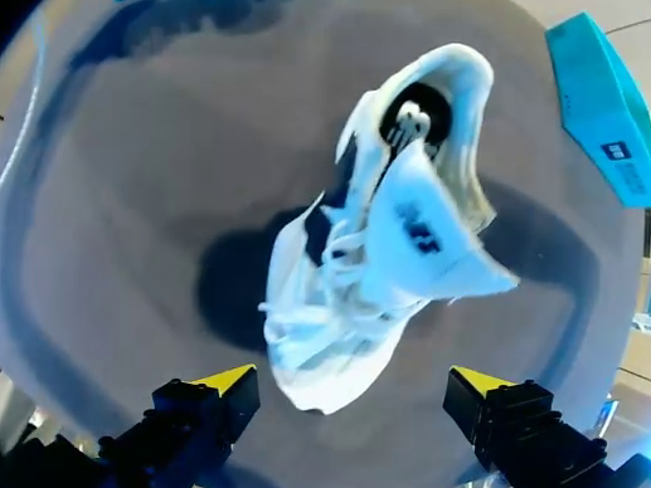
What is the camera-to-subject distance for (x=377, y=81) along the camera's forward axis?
230 millimetres

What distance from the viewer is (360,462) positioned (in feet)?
0.763

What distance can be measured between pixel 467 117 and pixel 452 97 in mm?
22

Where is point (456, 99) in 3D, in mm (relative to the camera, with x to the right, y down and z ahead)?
(90, -109, 156)

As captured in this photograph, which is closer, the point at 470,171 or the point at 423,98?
the point at 470,171

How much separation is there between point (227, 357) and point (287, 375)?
3.26 inches

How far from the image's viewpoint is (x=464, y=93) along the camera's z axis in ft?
0.472

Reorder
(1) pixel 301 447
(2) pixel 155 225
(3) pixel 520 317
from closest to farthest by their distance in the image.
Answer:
(2) pixel 155 225 → (1) pixel 301 447 → (3) pixel 520 317

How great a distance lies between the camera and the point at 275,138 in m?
0.217

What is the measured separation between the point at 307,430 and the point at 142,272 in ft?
0.737

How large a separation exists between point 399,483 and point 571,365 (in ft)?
1.257

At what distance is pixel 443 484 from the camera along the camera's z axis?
0.255m

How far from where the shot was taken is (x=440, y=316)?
0.243m

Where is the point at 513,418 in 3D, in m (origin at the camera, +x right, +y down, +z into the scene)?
(0.055, 0.051, 0.051)

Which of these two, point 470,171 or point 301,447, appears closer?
point 470,171

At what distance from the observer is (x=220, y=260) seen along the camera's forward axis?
0.212 meters

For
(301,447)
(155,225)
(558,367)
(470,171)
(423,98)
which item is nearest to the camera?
(470,171)

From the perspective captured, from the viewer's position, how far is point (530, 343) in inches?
10.57

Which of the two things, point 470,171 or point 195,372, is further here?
point 195,372

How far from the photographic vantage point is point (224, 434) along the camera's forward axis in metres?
0.066

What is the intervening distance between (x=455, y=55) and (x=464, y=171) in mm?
79

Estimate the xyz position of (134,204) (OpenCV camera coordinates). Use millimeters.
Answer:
(-178, -42, 198)

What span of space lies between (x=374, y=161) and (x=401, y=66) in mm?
190
